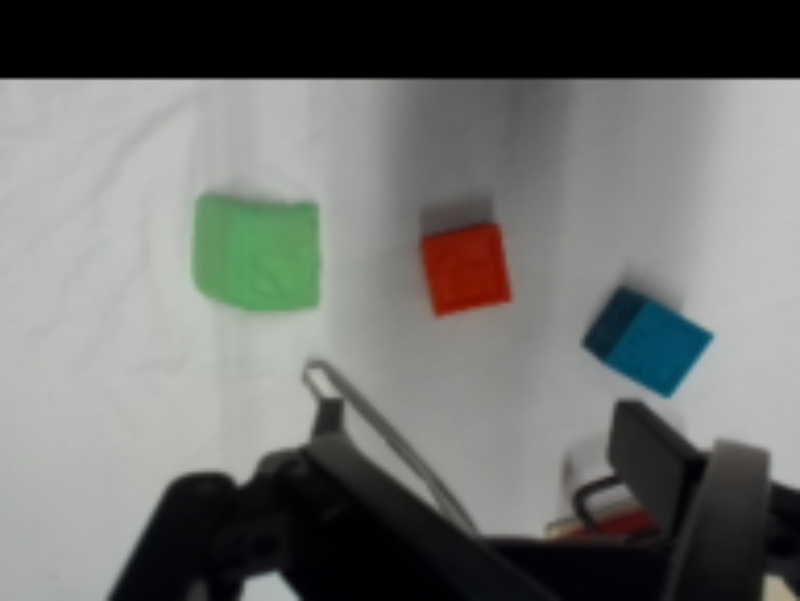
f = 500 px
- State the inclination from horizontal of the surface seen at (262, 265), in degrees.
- roughly 37 degrees
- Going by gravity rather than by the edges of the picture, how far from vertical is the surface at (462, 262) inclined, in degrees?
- roughly 89 degrees
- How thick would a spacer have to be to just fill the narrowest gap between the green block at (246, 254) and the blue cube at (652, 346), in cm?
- roughly 21.7 cm
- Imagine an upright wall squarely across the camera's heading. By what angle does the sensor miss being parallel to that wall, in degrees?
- roughly 81 degrees
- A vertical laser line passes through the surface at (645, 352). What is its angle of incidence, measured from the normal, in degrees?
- roughly 1 degree
